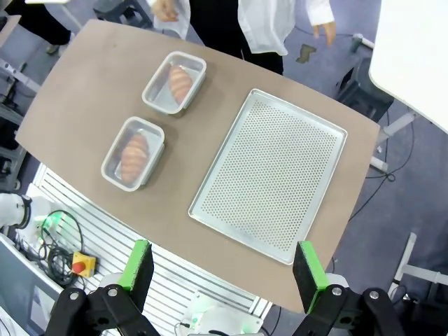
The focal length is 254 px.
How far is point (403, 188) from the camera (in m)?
1.47
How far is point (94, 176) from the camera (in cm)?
71.2
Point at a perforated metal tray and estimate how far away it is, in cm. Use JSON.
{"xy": [269, 173], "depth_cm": 67.3}
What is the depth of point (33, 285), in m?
0.73
